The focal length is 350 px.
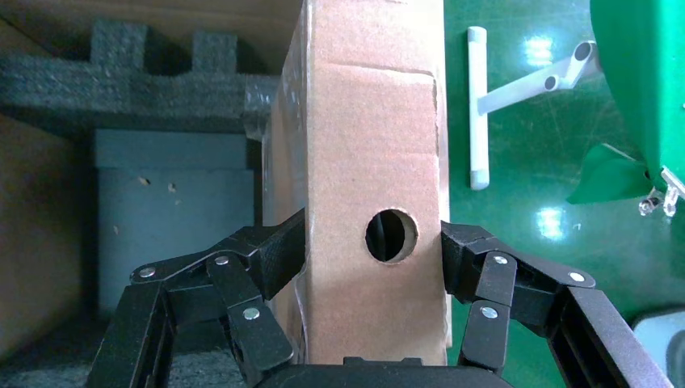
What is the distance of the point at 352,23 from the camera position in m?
0.124

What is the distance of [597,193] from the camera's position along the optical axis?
66.7 centimetres

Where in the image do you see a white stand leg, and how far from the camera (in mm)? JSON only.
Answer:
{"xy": [478, 105], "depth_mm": 1103}

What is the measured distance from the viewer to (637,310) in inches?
56.67

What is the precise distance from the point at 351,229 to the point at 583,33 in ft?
5.198

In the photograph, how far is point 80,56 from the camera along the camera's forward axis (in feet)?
1.165

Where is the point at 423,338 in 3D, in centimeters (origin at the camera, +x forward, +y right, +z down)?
(12.6, 2.8, 5.0)

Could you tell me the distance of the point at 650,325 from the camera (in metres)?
1.324

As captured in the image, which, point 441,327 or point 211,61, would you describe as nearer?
point 441,327

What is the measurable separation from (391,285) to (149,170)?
14.10 inches

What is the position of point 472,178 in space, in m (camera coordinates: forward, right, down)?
(1.152, 0.420, -0.064)

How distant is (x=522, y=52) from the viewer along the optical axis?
47.86 inches

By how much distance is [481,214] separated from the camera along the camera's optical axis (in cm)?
120.5

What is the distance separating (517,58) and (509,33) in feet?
0.290

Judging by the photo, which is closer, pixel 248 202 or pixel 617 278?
pixel 248 202

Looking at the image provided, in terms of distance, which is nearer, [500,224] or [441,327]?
[441,327]

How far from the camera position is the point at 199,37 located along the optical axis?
32.9cm

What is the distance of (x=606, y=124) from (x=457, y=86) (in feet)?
2.205

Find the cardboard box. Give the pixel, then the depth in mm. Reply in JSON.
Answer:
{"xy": [371, 122], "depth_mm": 124}
